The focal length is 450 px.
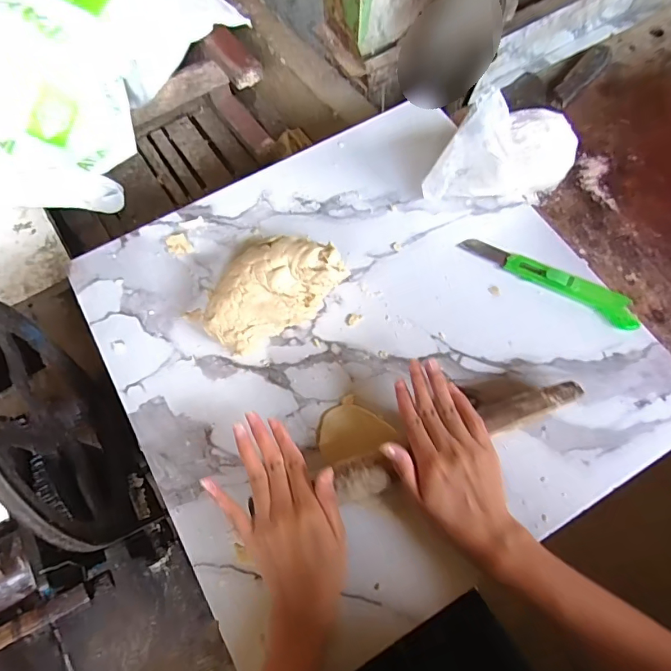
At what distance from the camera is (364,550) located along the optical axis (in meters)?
0.39

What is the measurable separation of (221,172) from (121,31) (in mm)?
331

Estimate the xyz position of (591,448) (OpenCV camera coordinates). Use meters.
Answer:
(0.239, 0.106, 0.416)

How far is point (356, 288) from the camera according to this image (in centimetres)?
48.9

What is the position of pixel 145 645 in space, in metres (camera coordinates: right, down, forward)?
(-0.241, 0.393, 0.552)

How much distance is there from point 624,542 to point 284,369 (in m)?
1.09

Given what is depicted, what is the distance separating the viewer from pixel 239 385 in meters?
0.45

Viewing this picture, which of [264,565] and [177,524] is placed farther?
[177,524]

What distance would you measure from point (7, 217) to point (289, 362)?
65.9 cm

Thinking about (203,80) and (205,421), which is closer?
(205,421)

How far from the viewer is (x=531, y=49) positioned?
1778mm

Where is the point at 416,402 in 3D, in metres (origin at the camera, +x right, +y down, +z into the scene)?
(0.071, 0.059, 0.393)

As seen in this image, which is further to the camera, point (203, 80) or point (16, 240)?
point (203, 80)

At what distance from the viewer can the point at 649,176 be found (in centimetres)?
54.6

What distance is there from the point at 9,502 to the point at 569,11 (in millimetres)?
2270

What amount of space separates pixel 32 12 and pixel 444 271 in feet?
2.51

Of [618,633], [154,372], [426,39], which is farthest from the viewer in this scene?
[426,39]

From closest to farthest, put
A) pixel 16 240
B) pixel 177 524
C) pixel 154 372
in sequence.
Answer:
pixel 177 524 → pixel 154 372 → pixel 16 240

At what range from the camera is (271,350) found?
0.46 metres

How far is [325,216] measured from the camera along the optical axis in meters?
0.53

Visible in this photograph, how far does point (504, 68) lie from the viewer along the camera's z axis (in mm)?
1767

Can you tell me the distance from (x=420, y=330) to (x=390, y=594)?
0.813 feet

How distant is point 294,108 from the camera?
1.03 m
